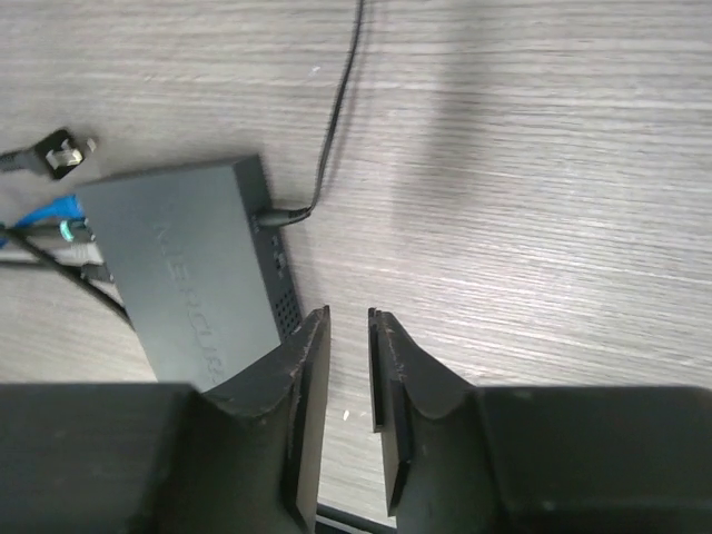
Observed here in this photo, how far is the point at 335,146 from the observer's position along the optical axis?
0.196 meters

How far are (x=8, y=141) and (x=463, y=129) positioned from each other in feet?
0.869

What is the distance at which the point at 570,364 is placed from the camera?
206 mm

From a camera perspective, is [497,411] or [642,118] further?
[642,118]

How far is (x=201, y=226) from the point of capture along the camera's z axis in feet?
0.683

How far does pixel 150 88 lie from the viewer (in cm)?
21.2

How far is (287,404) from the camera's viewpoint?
0.242 feet

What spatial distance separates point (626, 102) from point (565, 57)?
0.090ft

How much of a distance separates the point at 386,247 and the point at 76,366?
0.283 meters

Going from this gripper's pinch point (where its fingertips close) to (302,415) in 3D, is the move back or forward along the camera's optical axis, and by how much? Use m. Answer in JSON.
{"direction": "back", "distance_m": 0.059}

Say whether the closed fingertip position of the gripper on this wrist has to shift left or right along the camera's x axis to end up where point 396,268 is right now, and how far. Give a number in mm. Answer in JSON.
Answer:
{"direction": "right", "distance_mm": 22}

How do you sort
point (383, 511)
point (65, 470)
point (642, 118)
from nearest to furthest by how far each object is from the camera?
point (65, 470) → point (642, 118) → point (383, 511)

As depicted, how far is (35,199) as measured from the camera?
0.272m

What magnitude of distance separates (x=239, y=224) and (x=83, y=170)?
11.9cm

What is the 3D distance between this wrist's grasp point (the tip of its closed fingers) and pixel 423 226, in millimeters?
70

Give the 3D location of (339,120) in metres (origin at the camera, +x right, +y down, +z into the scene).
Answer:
(-0.008, -0.064, 0.190)

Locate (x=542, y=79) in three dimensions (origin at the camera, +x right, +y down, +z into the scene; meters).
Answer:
(0.068, -0.069, 0.160)

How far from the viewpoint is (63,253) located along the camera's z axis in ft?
0.852

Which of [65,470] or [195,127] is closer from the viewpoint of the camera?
[65,470]

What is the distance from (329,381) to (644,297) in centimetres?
16.8

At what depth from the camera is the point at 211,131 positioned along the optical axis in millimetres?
212

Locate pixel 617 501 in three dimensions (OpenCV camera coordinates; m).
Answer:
(0.018, 0.016, 0.029)

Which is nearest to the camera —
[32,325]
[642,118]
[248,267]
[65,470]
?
[65,470]

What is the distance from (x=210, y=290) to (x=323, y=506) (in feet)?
0.650

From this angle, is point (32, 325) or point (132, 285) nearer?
point (132, 285)

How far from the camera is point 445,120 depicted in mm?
177

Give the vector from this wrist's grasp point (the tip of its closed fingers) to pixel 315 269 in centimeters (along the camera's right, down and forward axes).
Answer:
(-1.9, -1.6, 7.9)
